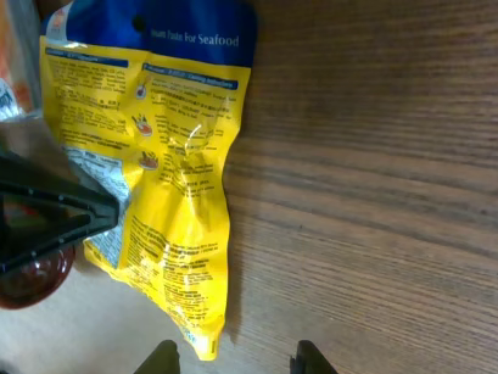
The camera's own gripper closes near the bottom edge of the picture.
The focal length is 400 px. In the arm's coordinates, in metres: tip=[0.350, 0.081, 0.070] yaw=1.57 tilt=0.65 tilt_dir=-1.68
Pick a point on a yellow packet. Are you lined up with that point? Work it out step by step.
Yellow packet: pixel (145, 66)
Where the gripper would land if lowered straight down: (355, 250)
Offset right in the image ≈ -0.098 m
Offset up in the image ≈ 0.067 m
Image right, in the arm's axes = (cos(yaw), sin(yaw)) = (cos(1.57), sin(1.57)) = (0.001, 1.000)
Image up, in the arm's axes = (-sin(yaw), cos(yaw)) = (-1.000, 0.001)
Move = offset right · image right + offset up · image up = -0.098 · (0.001, 1.000) + 0.067 · (-1.000, 0.001) = (-0.067, -0.098) m
New position = tip + move = (0.350, 0.081) + (-0.067, -0.098) = (0.283, -0.017) m
Distance to move = √((-0.067)² + (-0.098)²) = 0.119 m
Lined up (within 0.02 m)? 0.119 ≥ 0.02, so no
